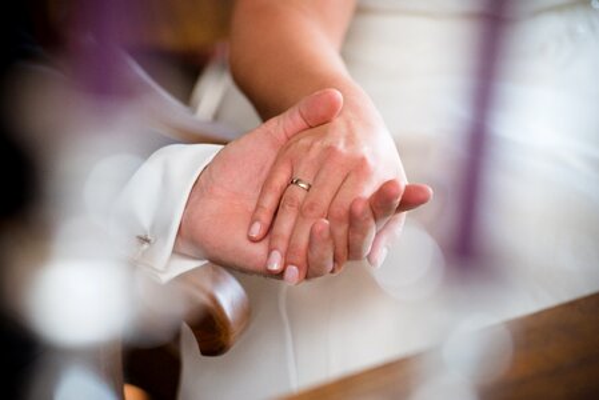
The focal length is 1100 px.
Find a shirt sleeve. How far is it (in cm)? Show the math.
Location: (159, 208)
Edges: (140, 267), (179, 144)
Size in the image = √((179 - 140)² + (267 - 144)²) = 129 px
Actual size ≈ 9.3 cm
Depth = focal length · actual size / size in the image = 1100 · 9.3 / 129 = 79.3 cm
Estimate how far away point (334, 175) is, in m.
0.762
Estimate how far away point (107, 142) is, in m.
0.851
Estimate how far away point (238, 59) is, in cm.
96.8
